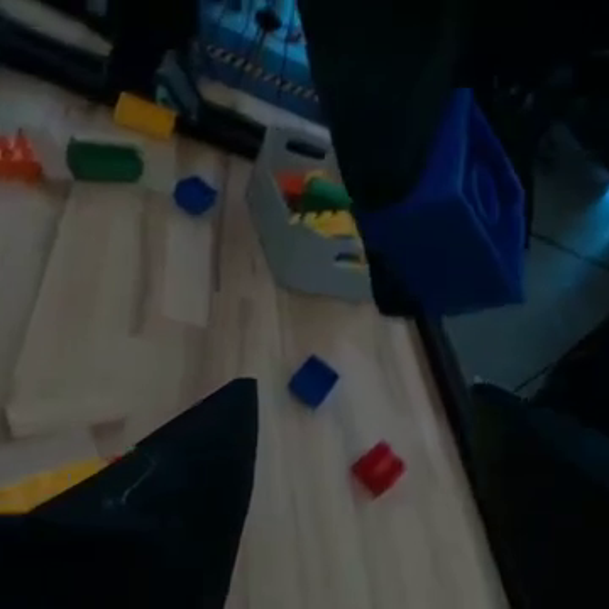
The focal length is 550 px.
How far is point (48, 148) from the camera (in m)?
0.511
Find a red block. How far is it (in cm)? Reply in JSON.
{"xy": [376, 467], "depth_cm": 44.0}
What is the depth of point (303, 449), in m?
0.440
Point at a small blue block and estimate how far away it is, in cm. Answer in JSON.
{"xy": [313, 381], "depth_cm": 46.6}
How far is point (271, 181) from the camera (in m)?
0.585
